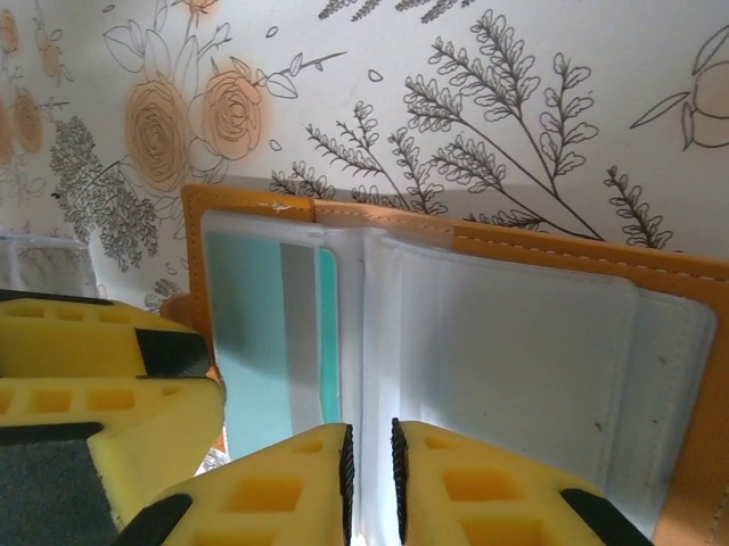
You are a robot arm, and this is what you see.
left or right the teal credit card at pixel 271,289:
left
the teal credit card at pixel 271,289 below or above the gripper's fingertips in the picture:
above
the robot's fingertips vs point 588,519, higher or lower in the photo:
higher
